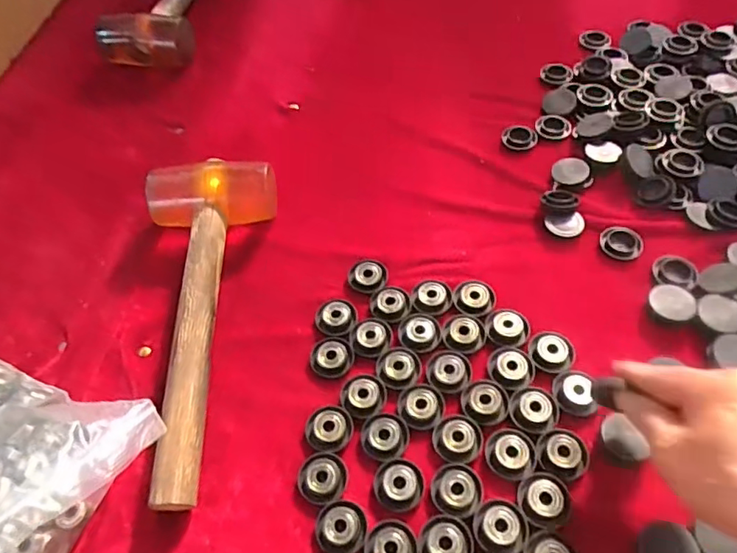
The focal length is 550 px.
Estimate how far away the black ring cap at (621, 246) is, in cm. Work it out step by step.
Opposite edges: (599, 243), (643, 243)
Physical size ≈ 3.8 cm
Apparent size = 643 − 599 = 44 px
Distance = focal length × physical size / apparent size = 550 × 3.8 / 44 = 47.5 cm
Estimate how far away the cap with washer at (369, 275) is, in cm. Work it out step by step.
Opposite edges: (347, 277), (387, 277)
Physical size ≈ 3.3 cm
Apparent size = 387 − 347 = 40 px
Distance = focal length × physical size / apparent size = 550 × 3.3 / 40 = 45.4 cm
